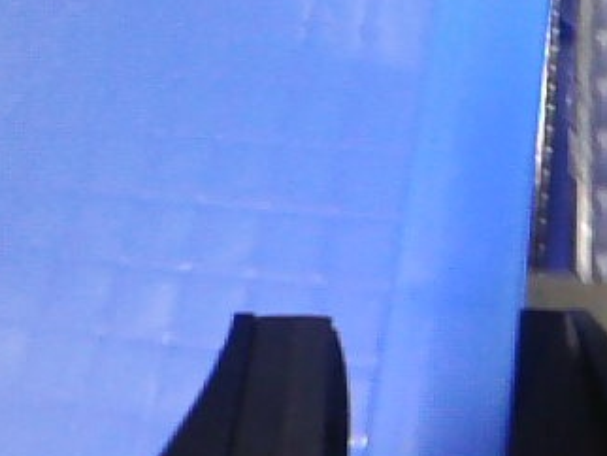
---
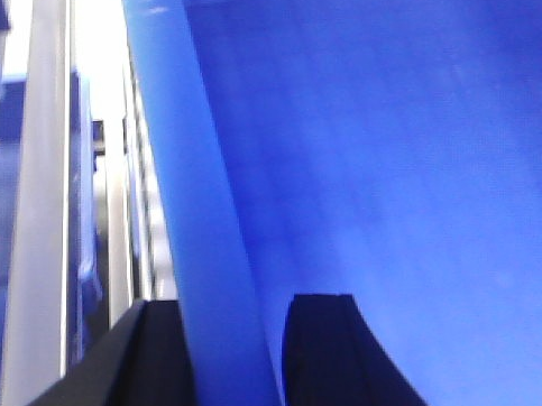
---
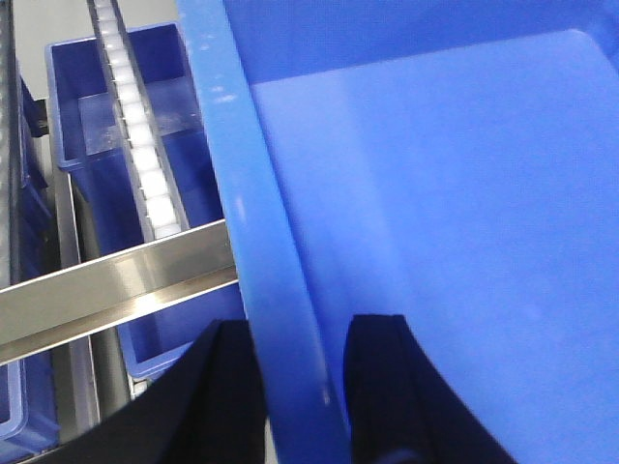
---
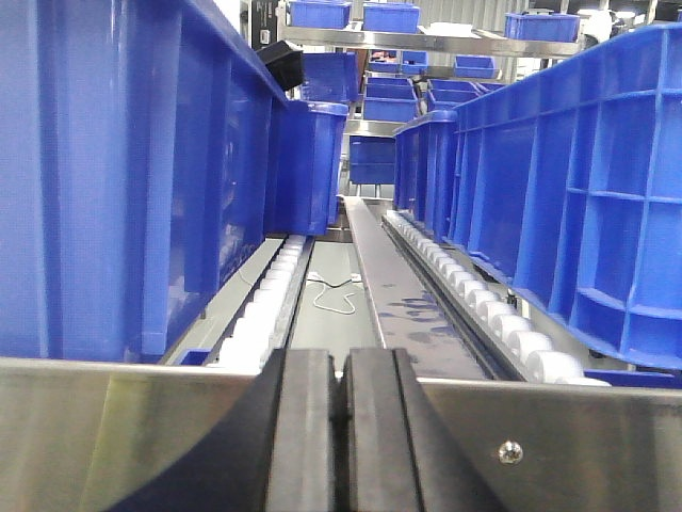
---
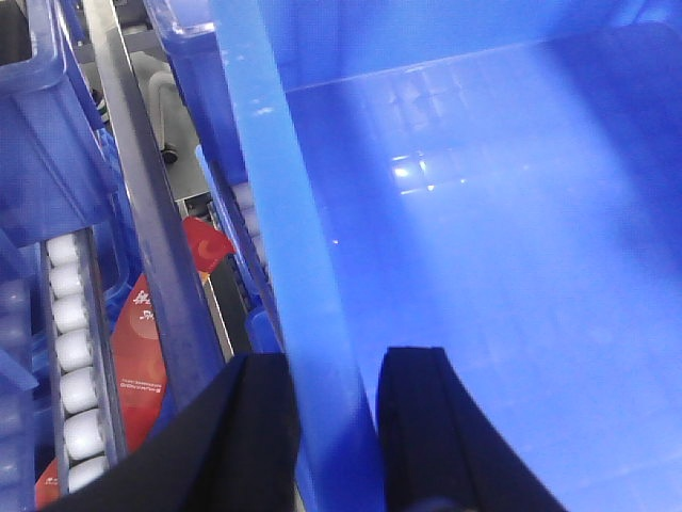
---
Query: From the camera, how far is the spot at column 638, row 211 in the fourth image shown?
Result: Close to 25.2 cm.
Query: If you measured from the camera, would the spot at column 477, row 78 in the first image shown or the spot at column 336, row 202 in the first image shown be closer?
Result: Looks like the spot at column 477, row 78 in the first image shown.
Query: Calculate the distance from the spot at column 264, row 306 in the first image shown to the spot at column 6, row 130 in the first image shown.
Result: About 10.6 cm, straight-line.
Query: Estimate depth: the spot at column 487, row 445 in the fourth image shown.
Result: 20.1 cm from the camera.
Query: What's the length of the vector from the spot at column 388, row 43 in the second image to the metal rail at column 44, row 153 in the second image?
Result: I'd say 26.9 cm.
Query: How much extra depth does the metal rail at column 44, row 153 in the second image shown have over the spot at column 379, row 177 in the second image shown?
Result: Depth difference is 13.7 cm.
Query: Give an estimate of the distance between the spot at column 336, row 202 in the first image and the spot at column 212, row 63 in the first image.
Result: Approximately 6.3 cm.
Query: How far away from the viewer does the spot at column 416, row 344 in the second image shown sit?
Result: About 26.7 cm from the camera.
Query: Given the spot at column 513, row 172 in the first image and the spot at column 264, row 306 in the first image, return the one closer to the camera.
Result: It's the spot at column 513, row 172 in the first image.
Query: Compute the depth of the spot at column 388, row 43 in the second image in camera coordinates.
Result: Approximately 32.5 cm.
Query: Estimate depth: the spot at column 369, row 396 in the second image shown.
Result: Somewhere near 8.3 cm.
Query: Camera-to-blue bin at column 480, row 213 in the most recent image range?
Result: Depth: 31.3 cm.
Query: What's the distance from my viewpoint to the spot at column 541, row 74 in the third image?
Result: It's 35.6 cm away.
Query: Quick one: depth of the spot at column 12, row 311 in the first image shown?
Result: I'd say 28.2 cm.
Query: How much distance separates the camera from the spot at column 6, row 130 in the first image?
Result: The spot at column 6, row 130 in the first image sits about 30.8 cm away.
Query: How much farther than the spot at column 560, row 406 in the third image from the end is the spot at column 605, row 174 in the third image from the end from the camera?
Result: Around 7.5 cm deeper.
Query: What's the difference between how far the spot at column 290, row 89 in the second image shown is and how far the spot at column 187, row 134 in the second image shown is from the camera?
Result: Close to 17.3 cm.
